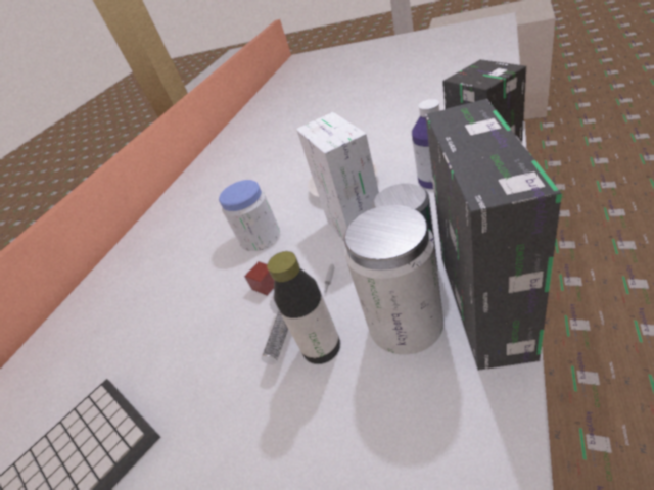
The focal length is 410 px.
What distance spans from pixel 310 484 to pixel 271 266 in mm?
206

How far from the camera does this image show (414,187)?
18.62 inches

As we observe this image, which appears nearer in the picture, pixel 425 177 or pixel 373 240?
pixel 373 240

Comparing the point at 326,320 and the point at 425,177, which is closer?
the point at 326,320

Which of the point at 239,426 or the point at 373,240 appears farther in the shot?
the point at 239,426

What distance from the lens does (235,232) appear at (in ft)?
2.103

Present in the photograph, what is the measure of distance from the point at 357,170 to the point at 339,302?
0.173 meters

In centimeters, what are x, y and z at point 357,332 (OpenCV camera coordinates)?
(3.6, 10.6, 49.3)

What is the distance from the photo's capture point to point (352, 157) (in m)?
0.510

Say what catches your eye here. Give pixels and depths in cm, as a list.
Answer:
- box (494, 231): 29.7 cm
- jar (395, 278): 36.8 cm

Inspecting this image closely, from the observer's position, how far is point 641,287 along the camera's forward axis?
125.3cm

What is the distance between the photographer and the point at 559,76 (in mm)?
2377

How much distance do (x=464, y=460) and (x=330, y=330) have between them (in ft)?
0.584

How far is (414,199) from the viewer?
0.456 m

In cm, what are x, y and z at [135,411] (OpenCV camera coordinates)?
(-22.3, 19.5, 47.5)

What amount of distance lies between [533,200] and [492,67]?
0.266 meters

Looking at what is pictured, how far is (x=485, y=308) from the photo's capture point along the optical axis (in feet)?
1.162

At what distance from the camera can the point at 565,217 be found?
60.83 inches
